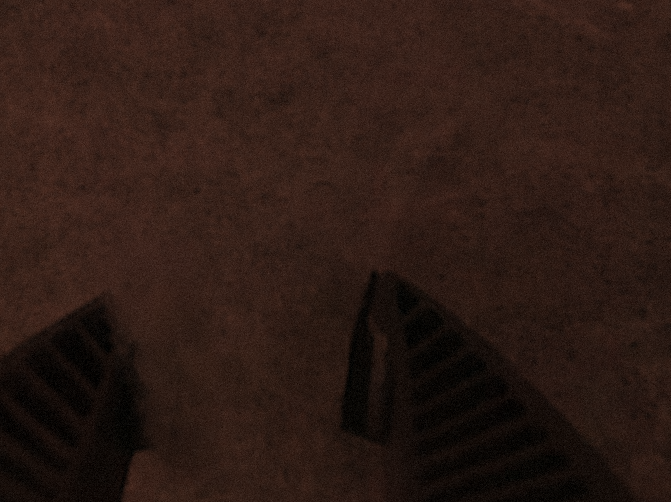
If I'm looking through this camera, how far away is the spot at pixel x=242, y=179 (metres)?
0.192
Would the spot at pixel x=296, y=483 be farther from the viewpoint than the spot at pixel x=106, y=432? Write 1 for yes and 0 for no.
1
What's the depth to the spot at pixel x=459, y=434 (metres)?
0.106
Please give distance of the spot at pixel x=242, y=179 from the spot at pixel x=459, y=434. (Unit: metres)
0.095
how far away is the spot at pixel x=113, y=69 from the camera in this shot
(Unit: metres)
0.199
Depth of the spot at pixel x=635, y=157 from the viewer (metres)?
0.192
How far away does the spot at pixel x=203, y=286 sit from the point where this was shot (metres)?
0.186
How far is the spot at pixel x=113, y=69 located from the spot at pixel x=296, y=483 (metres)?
0.081
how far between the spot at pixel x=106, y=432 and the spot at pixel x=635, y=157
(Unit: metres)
0.111
